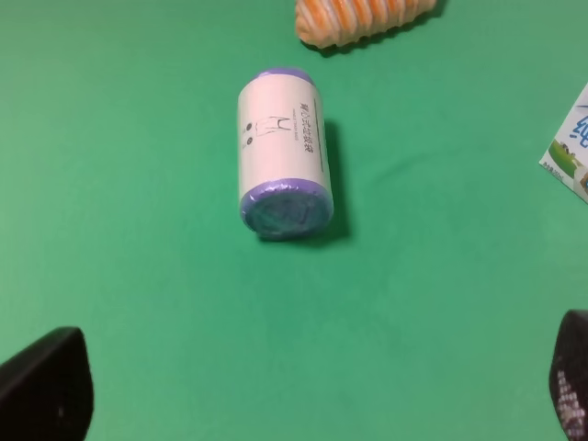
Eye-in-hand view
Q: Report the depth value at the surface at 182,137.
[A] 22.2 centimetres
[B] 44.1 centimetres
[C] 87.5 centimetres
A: B
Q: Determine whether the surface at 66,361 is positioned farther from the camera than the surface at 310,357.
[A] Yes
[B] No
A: B
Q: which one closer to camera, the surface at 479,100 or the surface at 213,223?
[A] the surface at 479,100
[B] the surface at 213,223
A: B
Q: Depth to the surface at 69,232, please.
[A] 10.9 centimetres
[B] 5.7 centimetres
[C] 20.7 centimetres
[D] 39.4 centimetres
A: D
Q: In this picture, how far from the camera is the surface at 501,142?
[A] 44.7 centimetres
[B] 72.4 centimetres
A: A
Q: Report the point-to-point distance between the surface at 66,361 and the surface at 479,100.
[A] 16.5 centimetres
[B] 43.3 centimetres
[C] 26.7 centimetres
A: B
